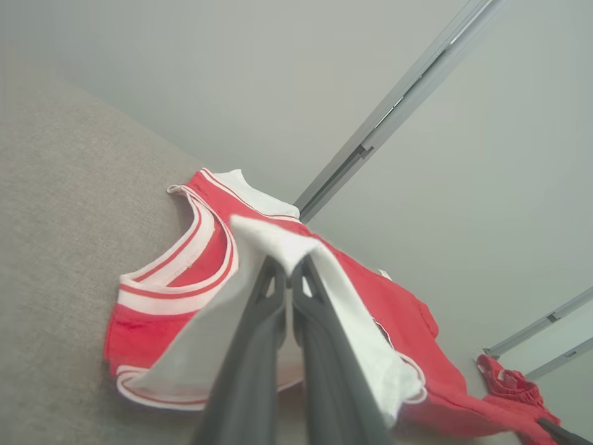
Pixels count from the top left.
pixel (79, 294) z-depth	16.9 centimeters
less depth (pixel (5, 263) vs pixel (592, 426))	pixel (5, 263)
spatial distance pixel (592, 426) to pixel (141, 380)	177.0 centimeters
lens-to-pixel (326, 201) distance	75.8 centimeters
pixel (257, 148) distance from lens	66.6 centimeters
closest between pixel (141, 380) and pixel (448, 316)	pixel (141, 380)
